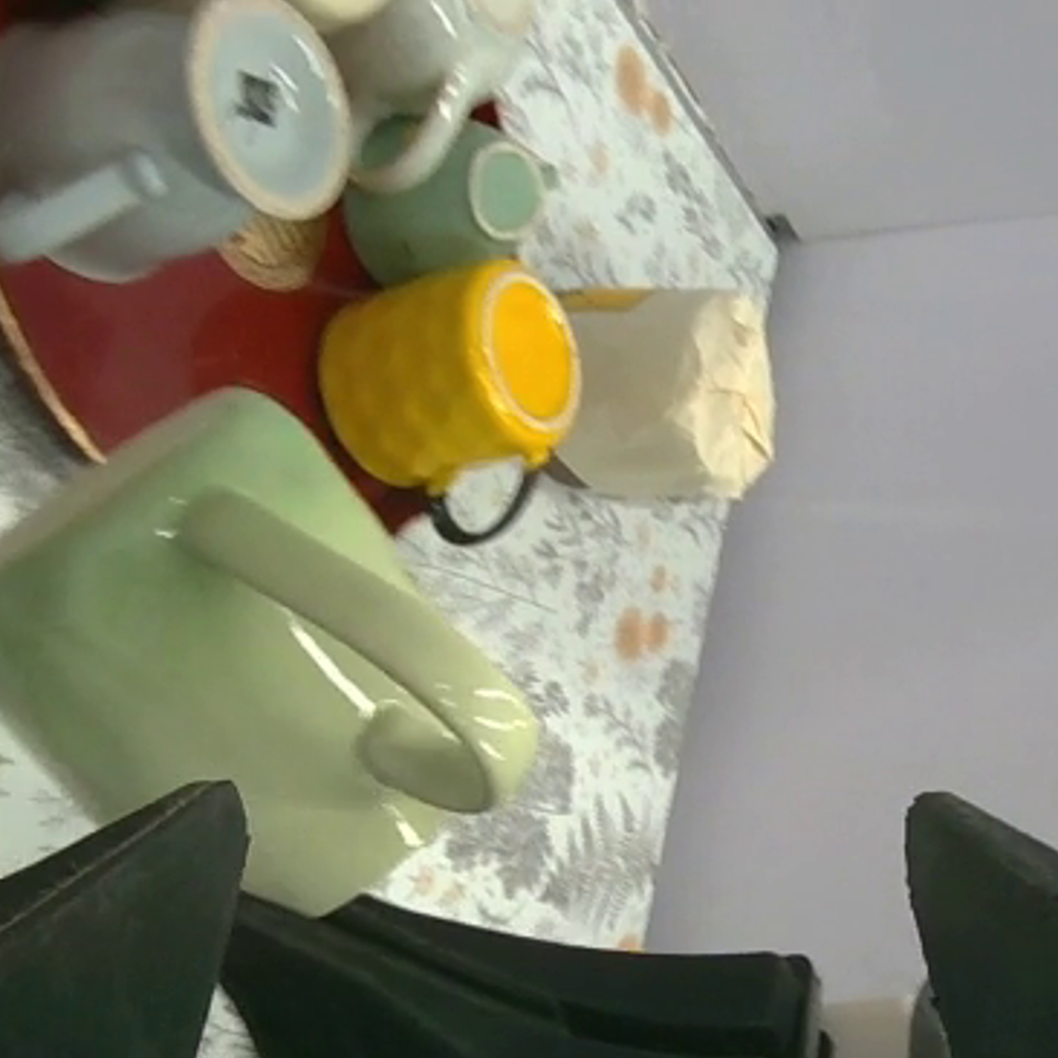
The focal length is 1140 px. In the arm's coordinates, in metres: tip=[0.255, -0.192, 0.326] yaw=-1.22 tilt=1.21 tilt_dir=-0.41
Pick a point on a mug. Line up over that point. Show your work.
Mug: pixel (171, 643)
Where the gripper would land: (15, 737)
Offset right in the image: about 0.013 m
Offset up in the image: about 0.017 m
Image right, in the arm's axes = (cos(yaw), sin(yaw)) = (cos(-1.22), sin(-1.22)) = (0.344, -0.939)
Image up, in the arm's axes = (-sin(yaw), cos(yaw)) = (0.939, 0.344)
Move = offset right * image right + offset up * image up = 0.013 * (0.344, -0.939) + 0.017 * (0.939, 0.344) = (0.020, -0.006) m
Target = tip + move = (0.255, -0.192) + (0.020, -0.006) = (0.275, -0.198) m
Distance to move = sqrt(0.020^2 + (-0.006)^2) = 0.021 m
Already lined up (within 0.02 m)? 0.021 >= 0.02, so no
